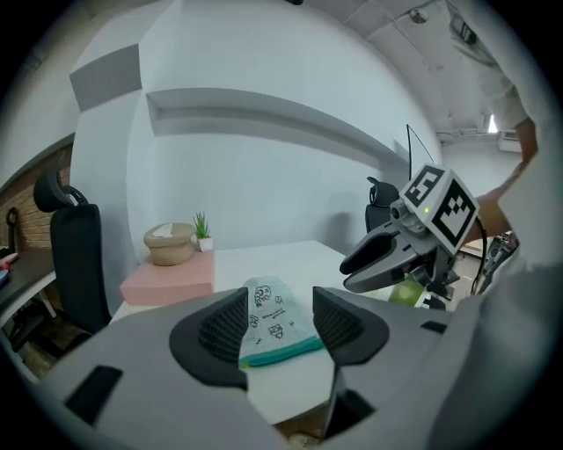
I want to know how far the pouch is from the camera. A rough figure will do. Spell it out.
Two hundred thirty-two millimetres.
